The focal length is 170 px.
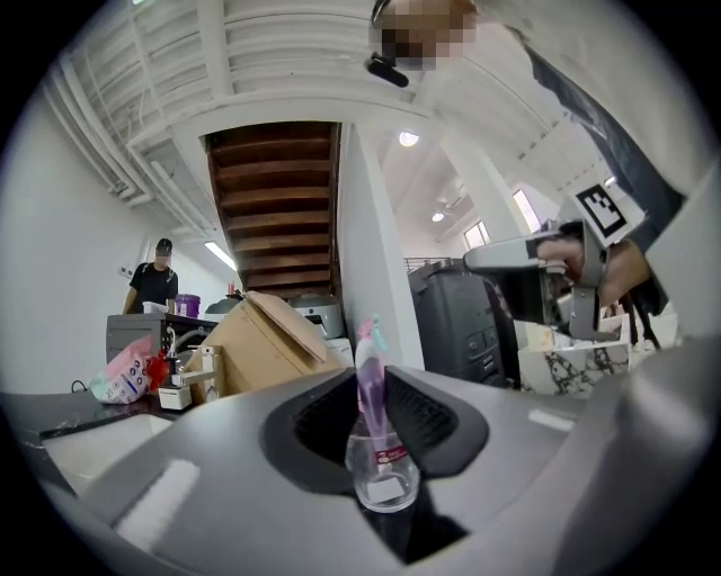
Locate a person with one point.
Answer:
(151, 281)

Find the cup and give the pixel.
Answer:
(383,478)

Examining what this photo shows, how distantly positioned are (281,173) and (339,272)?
1.364 m

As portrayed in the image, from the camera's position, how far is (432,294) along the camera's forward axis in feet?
2.937

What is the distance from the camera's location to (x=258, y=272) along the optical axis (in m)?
2.059

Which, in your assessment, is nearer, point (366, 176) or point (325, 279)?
point (366, 176)

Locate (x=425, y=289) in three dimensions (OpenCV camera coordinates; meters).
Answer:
(0.351, 0.020, 0.910)

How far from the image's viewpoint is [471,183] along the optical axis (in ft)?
3.565

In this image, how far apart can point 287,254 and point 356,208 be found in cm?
120.6

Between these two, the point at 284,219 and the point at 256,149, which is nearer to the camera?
the point at 256,149

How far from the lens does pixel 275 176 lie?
53.97 inches

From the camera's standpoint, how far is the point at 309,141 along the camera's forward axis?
1210 mm

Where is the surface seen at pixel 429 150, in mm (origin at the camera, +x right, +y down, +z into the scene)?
(1403, -2830, 2826)

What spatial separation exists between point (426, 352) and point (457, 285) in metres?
0.425

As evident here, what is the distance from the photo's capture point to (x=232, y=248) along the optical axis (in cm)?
167.0

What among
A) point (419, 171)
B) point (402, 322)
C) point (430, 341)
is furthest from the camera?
point (419, 171)

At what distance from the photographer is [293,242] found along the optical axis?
1.872 metres

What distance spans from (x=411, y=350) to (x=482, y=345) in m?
0.491

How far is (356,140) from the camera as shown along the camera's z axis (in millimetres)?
1104
